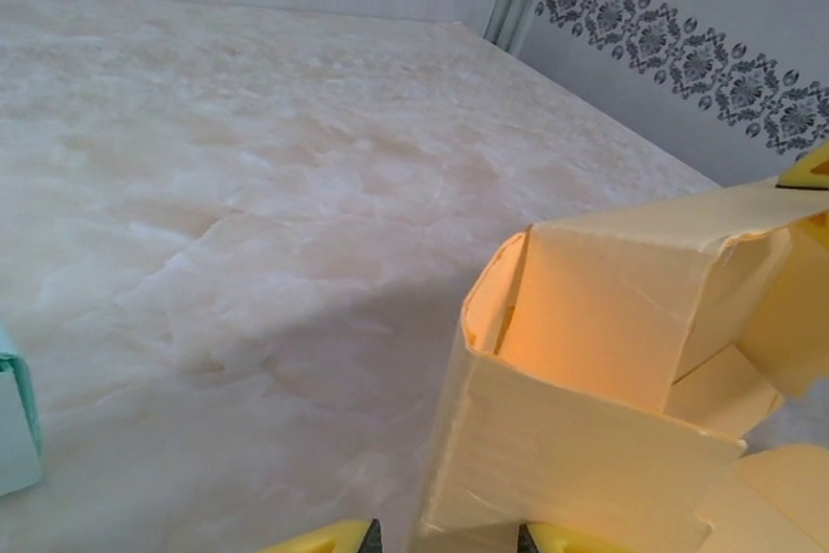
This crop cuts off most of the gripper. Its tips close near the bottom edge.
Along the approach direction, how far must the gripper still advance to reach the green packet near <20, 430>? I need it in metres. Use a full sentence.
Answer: The remaining forward travel before the fingers are even with the green packet near <20, 430> is 0.039 metres.
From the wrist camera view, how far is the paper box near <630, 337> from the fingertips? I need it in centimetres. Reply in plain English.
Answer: Straight-line range from the fingertips to the paper box near <630, 337>: 4.8 centimetres.
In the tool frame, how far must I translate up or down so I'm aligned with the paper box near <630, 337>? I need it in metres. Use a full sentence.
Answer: In the end effector's frame, the vertical correction needed to align with the paper box near <630, 337> is 0.031 metres up.
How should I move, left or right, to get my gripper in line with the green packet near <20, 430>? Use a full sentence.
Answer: The lateral correction needed for the green packet near <20, 430> is to the left.
